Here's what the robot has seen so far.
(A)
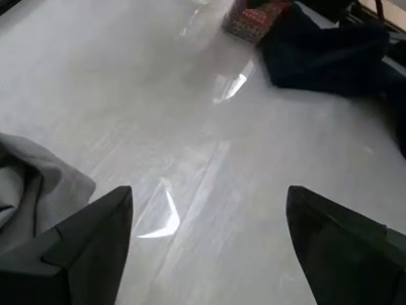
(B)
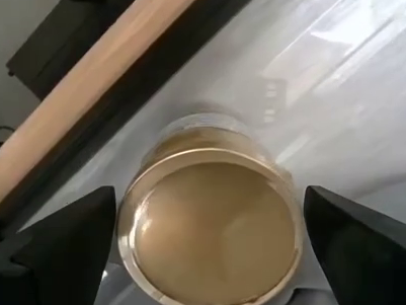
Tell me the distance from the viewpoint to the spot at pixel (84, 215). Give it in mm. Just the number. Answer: 81
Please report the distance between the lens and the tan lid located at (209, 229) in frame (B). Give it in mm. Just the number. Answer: 102
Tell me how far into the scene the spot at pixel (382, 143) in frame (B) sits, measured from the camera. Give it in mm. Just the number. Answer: 208
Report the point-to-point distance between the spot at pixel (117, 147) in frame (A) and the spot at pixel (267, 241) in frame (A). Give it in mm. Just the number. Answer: 186
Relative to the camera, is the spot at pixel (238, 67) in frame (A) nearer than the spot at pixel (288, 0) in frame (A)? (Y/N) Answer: N
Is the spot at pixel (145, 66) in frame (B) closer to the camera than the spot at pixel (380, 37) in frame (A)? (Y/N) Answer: Y
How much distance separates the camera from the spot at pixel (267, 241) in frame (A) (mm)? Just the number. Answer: 352
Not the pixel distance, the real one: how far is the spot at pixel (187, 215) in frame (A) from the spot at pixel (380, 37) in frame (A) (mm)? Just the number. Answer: 368
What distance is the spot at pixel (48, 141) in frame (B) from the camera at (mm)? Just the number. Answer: 195
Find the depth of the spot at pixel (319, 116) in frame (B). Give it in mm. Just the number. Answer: 203
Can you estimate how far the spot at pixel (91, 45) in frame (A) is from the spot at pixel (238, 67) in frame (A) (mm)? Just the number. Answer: 194
